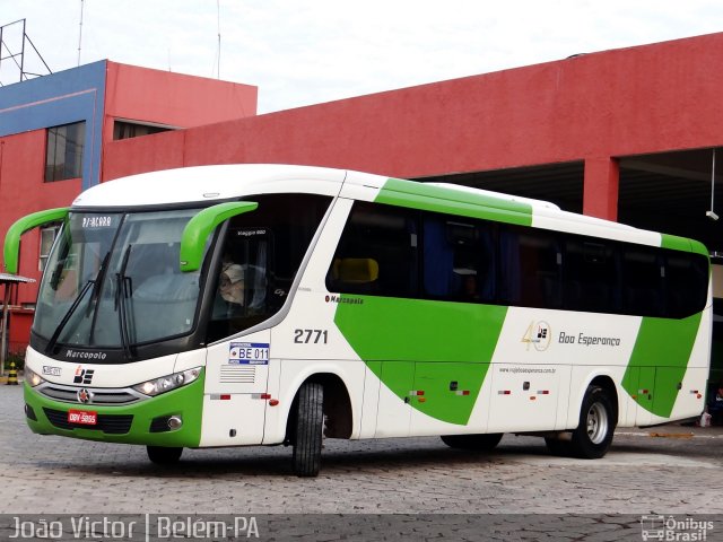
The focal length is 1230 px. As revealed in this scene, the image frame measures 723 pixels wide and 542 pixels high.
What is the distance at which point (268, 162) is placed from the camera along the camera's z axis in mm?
29453

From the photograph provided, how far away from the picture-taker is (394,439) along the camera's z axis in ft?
63.0

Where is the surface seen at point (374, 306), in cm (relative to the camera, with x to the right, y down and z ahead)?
(14, 38, 1303)

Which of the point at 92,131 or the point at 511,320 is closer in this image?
the point at 511,320

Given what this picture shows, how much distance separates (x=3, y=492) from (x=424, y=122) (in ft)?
54.9

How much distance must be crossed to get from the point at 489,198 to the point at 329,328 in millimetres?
3478

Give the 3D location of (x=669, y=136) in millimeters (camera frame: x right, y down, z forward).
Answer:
(5212, -2286, 20844)

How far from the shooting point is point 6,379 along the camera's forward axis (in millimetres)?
32156

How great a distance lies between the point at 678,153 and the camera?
22.1 metres

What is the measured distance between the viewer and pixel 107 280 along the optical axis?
1178cm

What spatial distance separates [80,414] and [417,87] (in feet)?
51.0

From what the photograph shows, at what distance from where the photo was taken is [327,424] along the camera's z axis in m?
13.0

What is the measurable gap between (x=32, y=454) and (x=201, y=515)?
17.0ft

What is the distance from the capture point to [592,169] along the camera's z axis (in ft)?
72.7

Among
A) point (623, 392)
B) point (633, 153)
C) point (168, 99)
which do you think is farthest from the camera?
point (168, 99)

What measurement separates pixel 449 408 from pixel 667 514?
13.0 feet

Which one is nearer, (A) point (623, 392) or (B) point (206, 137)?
(A) point (623, 392)

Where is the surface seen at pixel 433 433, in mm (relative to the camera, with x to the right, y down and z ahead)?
(804, 1816, 13789)

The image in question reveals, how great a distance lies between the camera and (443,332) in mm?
13930

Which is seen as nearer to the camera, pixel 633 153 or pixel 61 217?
pixel 61 217

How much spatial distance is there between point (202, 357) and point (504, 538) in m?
3.69

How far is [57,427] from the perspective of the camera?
11688mm

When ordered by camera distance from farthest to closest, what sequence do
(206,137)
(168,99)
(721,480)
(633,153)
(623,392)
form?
(168,99) → (206,137) → (633,153) → (623,392) → (721,480)
